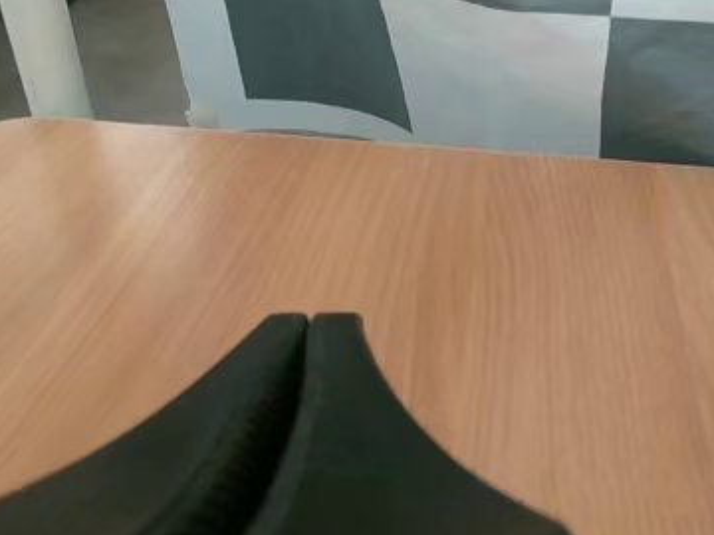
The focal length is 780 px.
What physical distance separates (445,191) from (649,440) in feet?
0.605

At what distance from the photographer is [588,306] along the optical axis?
33.3 centimetres

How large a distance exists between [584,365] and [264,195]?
0.196 metres

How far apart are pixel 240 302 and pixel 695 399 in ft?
0.628

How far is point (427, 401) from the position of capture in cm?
29.6

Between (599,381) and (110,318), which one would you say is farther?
(110,318)

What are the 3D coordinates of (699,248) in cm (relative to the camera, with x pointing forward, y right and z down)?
(36.0, 16.5, -0.9)

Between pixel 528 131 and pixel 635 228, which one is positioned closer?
pixel 635 228

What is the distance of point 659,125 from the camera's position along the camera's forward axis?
42.3cm

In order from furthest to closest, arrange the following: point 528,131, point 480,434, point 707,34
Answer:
point 528,131
point 707,34
point 480,434

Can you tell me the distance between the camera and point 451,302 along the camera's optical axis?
0.340m

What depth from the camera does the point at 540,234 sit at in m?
0.377

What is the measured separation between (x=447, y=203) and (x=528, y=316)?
0.097 metres

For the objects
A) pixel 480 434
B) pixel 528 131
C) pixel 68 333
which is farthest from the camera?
pixel 528 131

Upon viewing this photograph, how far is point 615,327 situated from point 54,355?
231mm

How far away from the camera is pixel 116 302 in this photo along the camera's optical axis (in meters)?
0.351

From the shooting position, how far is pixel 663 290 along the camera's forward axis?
0.337 metres

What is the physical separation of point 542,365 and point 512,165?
6.32 inches

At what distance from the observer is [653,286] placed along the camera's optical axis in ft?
1.116

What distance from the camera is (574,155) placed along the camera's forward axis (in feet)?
1.461

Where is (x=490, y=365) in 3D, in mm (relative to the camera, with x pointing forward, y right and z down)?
(308, 53, 39)

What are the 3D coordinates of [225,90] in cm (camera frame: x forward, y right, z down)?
(51.1, -8.7, -11.8)

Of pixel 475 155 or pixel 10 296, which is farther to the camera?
pixel 475 155
